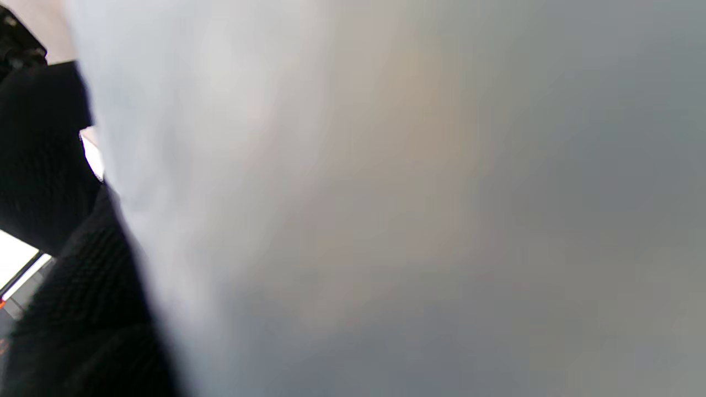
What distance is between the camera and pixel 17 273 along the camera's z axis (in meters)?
0.817

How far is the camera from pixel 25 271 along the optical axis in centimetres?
82.7

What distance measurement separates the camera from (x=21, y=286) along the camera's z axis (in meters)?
0.816

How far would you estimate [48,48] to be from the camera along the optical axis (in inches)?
11.92

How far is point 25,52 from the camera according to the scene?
0.525ft
